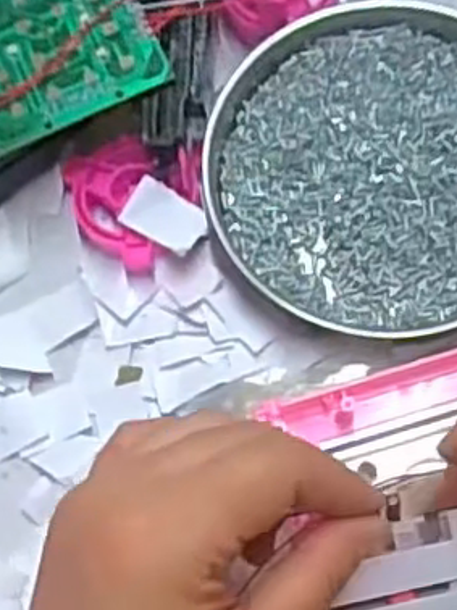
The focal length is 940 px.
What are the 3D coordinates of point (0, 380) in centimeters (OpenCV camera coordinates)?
(-8.7, 3.0, 37.4)

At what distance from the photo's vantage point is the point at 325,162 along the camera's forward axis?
1.259ft

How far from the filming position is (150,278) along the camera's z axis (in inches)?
14.93

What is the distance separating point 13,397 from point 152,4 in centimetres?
15.6

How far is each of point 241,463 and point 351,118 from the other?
0.639ft

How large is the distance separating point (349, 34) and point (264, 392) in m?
0.15

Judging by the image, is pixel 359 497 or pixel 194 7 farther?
pixel 194 7

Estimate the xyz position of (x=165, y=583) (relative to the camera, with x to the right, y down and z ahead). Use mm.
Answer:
(-15, 66, 220)

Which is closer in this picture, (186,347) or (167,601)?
(167,601)

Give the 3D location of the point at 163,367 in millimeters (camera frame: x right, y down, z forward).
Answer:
(-24, 24, 364)

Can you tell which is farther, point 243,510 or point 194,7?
point 194,7

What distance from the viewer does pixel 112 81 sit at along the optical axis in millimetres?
370

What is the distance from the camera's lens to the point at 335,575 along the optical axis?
0.822ft

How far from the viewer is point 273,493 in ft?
0.77

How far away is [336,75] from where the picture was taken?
392 mm

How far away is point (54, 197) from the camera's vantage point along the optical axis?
1.303 feet

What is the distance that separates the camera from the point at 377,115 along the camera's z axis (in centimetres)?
38.6

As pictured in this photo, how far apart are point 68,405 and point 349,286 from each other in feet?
0.39

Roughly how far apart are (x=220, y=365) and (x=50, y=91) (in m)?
0.12

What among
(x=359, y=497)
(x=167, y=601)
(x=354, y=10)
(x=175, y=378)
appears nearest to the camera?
(x=167, y=601)

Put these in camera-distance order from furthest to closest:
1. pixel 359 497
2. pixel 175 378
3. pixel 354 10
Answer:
pixel 354 10
pixel 175 378
pixel 359 497

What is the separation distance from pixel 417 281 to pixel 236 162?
0.09 metres

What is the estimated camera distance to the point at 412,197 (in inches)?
14.70
